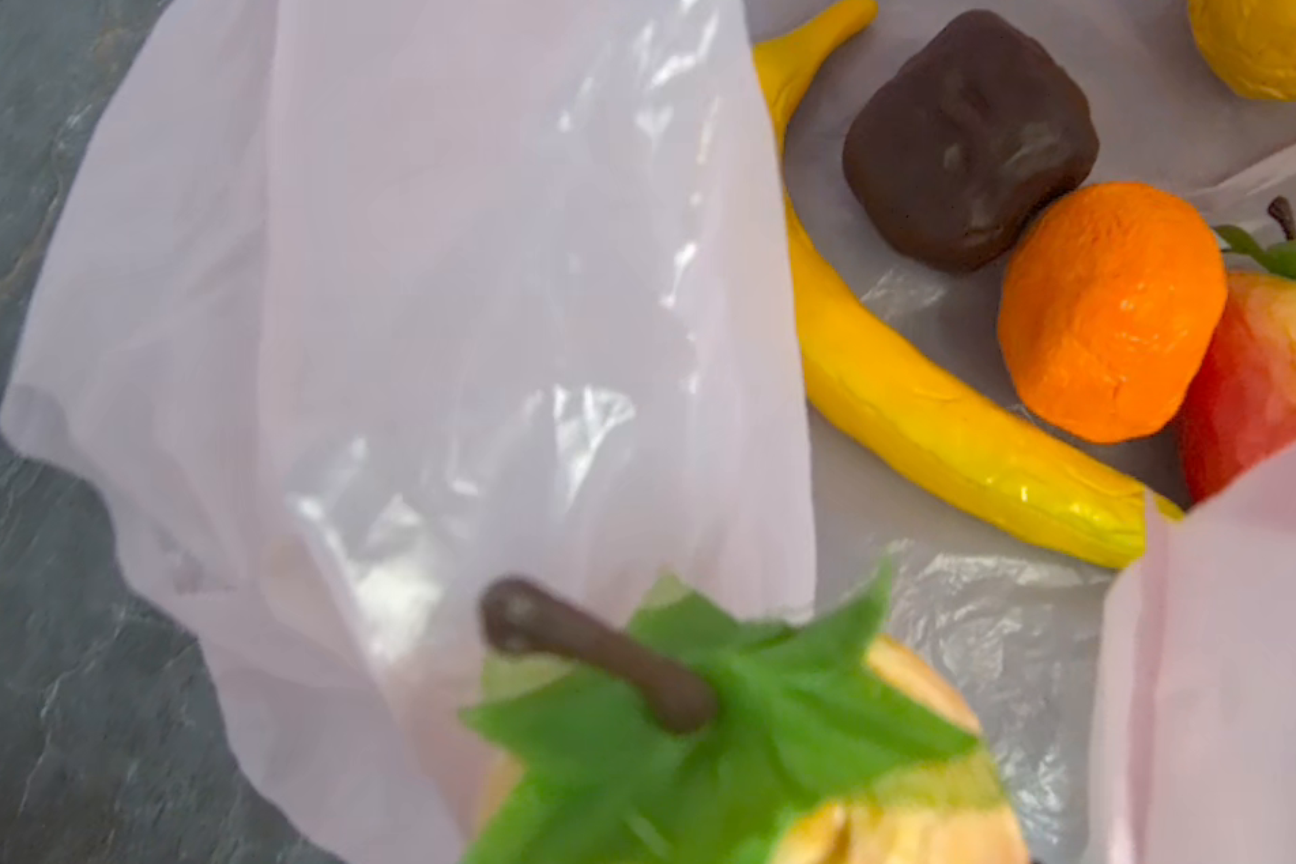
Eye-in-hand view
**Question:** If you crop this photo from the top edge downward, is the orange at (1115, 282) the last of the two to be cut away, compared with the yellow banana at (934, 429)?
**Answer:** no

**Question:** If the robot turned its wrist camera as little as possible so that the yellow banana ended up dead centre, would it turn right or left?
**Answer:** right

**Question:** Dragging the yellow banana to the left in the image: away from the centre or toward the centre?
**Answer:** toward the centre

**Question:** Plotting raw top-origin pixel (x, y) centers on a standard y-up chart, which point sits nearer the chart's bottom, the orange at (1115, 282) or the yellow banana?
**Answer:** the orange

